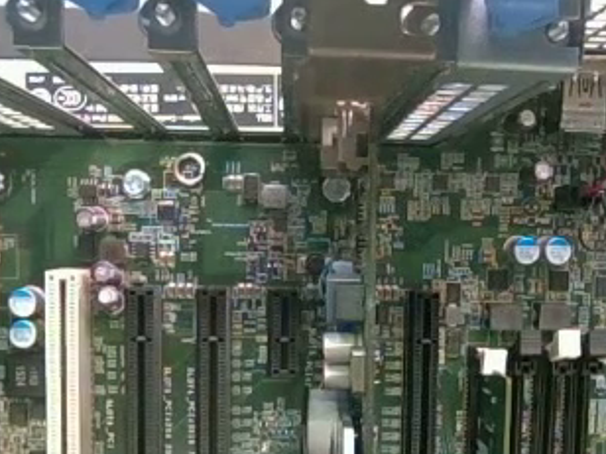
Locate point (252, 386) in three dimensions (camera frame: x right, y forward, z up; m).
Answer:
(-0.015, 0.229, -0.048)

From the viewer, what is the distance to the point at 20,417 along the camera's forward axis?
8.90 inches

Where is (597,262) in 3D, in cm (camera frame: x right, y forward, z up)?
(9.0, 23.1, -1.1)

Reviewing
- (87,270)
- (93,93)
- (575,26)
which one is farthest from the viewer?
(87,270)

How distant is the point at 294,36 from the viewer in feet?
0.403

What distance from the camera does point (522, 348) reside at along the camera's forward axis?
216mm

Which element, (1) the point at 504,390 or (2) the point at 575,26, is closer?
(2) the point at 575,26

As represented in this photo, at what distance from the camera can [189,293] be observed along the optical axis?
0.229 meters

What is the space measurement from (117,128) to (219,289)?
5.4 cm

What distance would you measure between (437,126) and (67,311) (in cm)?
11.2

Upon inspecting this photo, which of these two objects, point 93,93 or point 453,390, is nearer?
point 93,93

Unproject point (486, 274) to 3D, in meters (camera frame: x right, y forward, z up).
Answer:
(0.056, 0.231, -0.014)

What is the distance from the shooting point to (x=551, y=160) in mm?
229

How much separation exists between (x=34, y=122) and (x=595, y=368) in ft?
0.575

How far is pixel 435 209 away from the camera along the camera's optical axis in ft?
0.759

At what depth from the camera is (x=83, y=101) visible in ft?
0.579

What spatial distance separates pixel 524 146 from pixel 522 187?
0.012m

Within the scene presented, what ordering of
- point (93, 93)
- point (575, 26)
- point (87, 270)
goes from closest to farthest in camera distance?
point (575, 26) → point (93, 93) → point (87, 270)

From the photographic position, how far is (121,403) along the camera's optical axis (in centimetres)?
22.7

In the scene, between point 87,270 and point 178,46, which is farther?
point 87,270

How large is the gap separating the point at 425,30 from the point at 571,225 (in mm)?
128

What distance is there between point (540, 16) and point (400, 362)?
13.4cm

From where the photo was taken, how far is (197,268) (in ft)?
0.754
